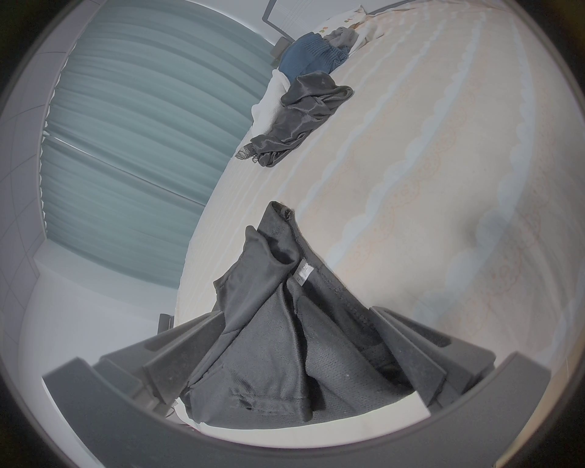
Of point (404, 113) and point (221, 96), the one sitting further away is point (221, 96).
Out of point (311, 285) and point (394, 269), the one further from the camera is point (311, 285).
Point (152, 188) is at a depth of forty-seven inches.
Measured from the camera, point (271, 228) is eight inches away.
